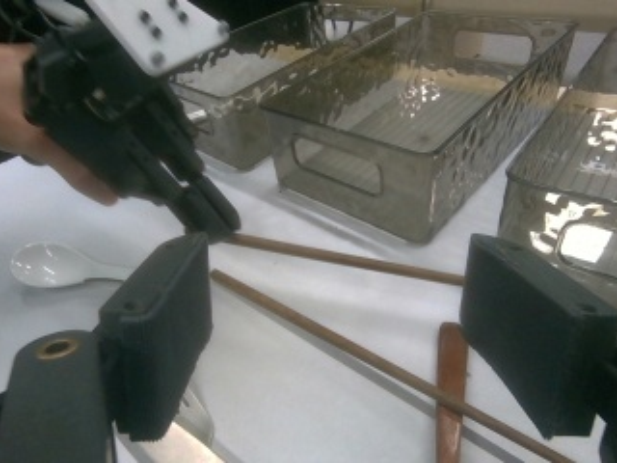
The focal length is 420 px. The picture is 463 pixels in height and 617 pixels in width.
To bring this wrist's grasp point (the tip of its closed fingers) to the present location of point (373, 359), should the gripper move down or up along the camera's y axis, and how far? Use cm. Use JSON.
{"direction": "down", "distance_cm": 6.6}

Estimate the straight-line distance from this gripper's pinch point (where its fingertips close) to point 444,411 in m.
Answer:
0.137

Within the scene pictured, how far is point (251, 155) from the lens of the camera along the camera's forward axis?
1.311 feet

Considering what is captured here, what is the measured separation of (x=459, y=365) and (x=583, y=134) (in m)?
0.268

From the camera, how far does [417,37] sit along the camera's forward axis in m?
0.461

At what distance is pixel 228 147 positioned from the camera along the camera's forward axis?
0.393 m

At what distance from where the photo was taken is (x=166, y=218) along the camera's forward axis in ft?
1.196

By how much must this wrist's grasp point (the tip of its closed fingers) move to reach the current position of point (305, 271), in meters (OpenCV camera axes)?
(-0.008, 0.021, 0.185)

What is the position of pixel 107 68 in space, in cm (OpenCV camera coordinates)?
(-9.5, -7.7, 19.4)

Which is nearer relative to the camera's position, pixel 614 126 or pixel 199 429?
pixel 199 429

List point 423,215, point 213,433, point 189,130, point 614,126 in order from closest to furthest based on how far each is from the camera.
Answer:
point 213,433, point 189,130, point 423,215, point 614,126

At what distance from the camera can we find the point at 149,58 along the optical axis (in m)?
0.181

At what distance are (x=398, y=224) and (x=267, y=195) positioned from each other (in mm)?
126

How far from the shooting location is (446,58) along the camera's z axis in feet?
1.539

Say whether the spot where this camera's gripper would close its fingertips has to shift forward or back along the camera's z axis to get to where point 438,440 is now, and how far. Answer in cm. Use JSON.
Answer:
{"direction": "forward", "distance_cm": 8.2}

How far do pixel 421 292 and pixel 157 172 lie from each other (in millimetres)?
176

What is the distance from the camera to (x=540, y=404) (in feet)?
0.254

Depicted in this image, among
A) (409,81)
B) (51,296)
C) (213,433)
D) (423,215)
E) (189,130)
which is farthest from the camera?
(409,81)

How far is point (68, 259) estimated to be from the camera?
0.323m

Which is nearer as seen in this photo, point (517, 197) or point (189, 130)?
point (517, 197)

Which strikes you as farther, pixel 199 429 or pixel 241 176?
pixel 241 176

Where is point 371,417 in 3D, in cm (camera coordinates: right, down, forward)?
(3.2, 9.5, 21.5)

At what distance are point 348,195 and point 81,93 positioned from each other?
0.617 feet

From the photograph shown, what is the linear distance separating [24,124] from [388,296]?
0.755ft

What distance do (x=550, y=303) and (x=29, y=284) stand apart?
0.346 m

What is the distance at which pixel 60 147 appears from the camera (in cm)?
20.2

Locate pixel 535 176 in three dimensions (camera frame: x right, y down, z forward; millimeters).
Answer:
(154, -37, 288)
